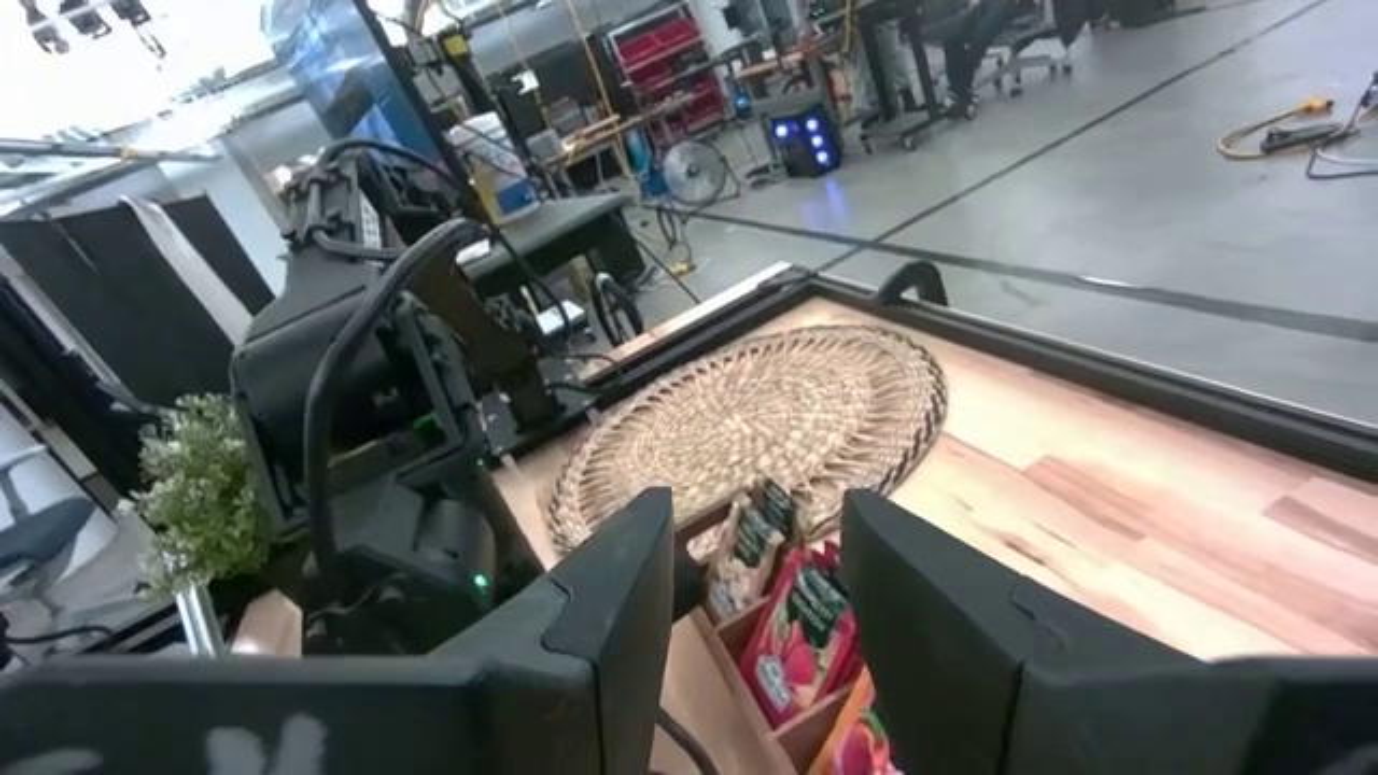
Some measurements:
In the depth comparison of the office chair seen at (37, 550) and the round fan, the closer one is the office chair.
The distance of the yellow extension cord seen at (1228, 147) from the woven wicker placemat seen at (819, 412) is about 314.6 centimeters.
